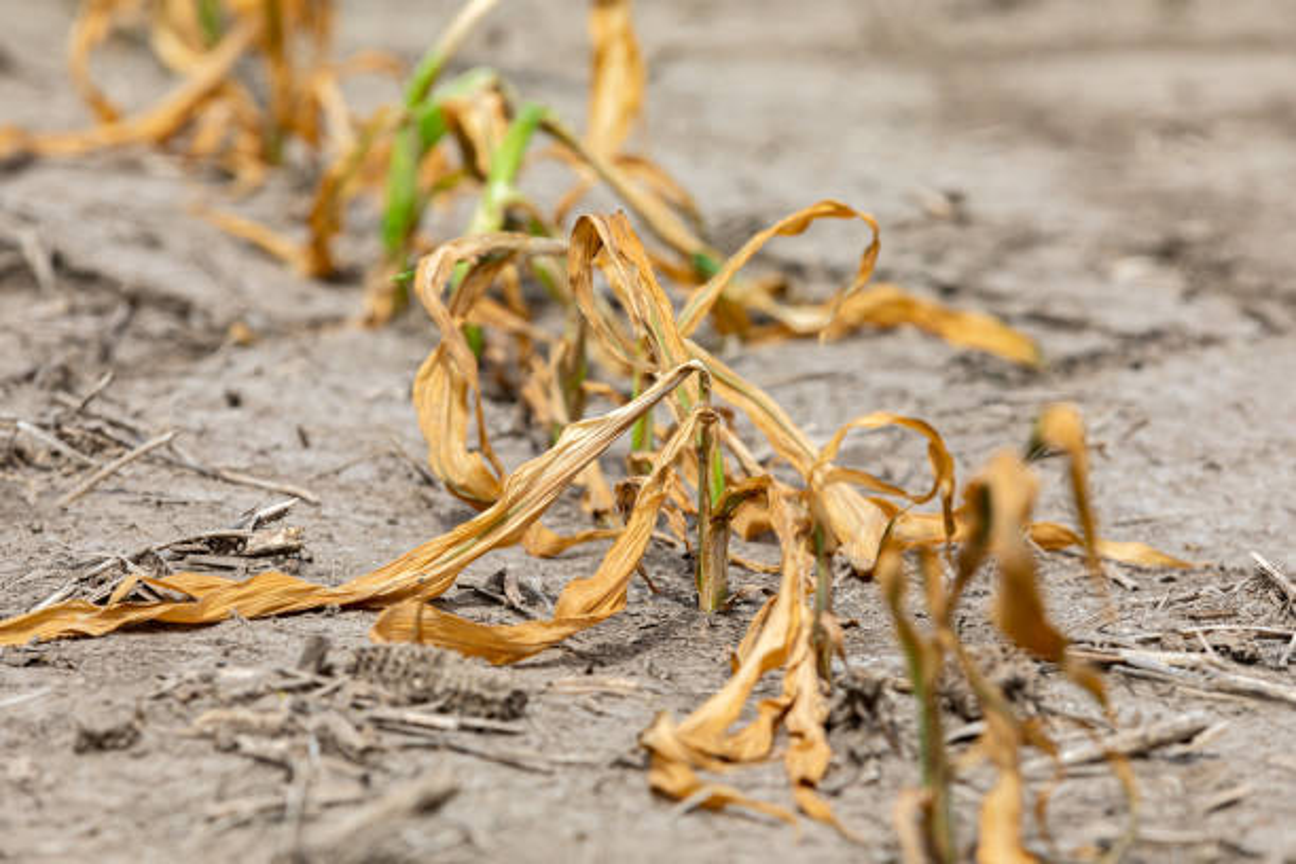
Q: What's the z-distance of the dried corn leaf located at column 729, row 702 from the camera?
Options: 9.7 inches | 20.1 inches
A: 20.1 inches
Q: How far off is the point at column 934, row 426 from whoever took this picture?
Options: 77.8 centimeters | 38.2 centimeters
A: 77.8 centimeters
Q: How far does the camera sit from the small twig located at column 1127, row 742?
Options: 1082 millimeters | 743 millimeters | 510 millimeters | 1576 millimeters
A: 510 millimeters
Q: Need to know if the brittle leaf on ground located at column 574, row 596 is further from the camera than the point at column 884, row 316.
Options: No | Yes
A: No
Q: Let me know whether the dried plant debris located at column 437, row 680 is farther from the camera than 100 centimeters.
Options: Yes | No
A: No
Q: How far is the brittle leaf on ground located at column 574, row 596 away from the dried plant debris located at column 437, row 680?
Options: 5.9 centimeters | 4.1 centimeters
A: 5.9 centimeters
